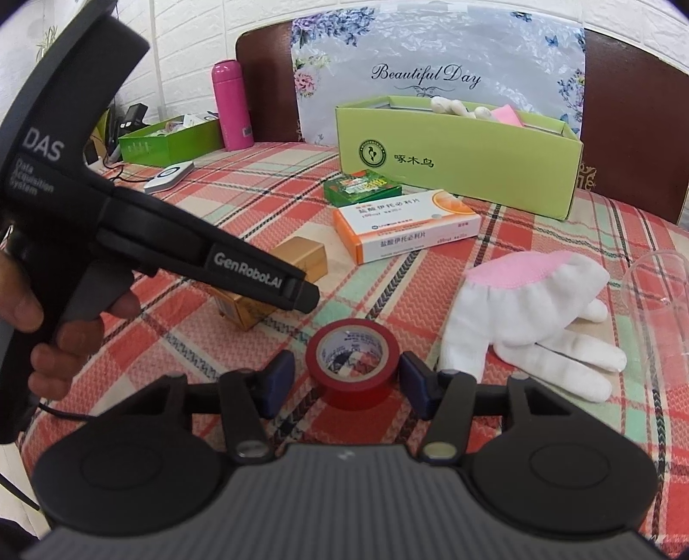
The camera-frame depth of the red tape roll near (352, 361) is 5.9 in.
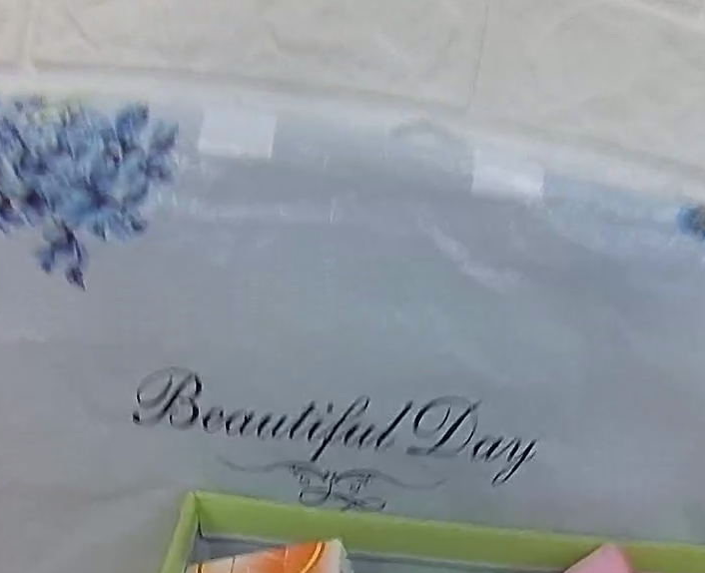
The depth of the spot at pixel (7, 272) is 11.5 in.
